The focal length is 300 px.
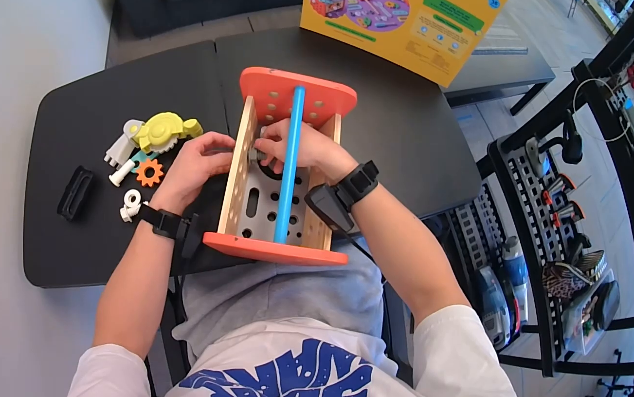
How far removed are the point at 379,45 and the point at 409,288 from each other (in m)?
0.532

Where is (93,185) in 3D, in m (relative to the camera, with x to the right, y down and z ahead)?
(-0.404, -0.018, 0.434)

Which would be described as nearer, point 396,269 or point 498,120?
point 396,269

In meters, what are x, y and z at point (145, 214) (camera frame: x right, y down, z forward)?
(-0.232, 0.025, 0.360)

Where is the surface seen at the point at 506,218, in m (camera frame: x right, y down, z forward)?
(0.930, 0.115, 1.239)

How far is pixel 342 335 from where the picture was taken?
1.456 ft

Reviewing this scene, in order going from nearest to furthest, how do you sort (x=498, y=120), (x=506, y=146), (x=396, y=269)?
(x=396, y=269)
(x=506, y=146)
(x=498, y=120)

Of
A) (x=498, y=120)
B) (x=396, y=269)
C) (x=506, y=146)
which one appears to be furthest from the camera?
(x=498, y=120)

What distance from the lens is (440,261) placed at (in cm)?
35.0

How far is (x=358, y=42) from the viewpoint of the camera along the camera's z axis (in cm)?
63.3

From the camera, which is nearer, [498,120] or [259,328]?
[259,328]

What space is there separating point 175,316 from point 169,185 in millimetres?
360

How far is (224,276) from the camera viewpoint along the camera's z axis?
509 mm

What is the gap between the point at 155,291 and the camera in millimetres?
349

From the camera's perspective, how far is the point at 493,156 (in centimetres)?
86.9

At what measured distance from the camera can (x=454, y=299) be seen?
1.096ft

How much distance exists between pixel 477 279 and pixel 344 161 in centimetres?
113.0

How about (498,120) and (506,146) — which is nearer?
(506,146)

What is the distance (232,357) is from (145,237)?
0.674ft

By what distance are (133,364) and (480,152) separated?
65.78 inches

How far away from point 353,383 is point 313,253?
0.161 m

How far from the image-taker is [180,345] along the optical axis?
1.834ft

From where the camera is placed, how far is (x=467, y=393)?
21.3 cm
